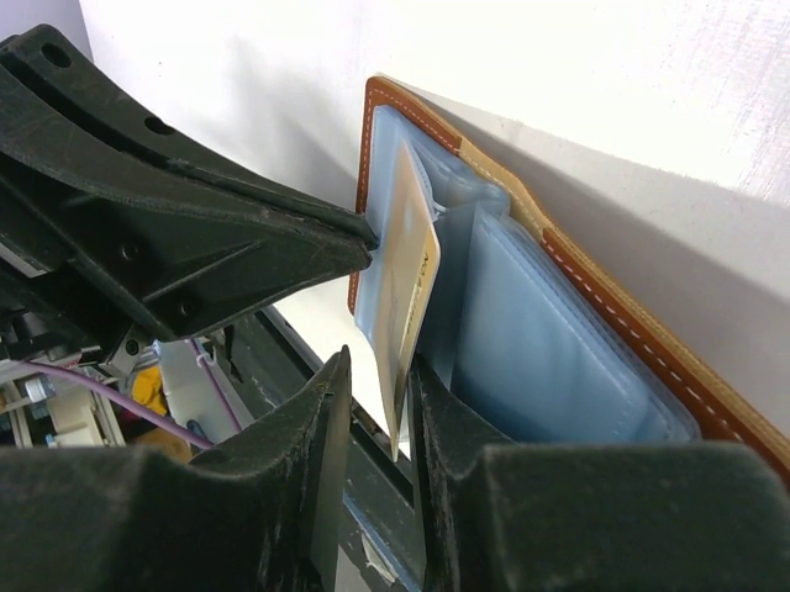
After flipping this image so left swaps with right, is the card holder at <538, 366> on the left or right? left
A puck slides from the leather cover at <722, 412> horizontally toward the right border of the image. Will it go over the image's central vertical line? no
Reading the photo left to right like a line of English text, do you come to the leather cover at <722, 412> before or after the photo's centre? after
